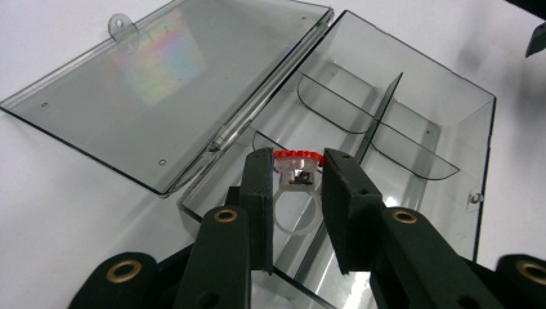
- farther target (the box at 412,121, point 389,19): Point 389,19.
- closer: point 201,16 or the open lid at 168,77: The open lid at 168,77.
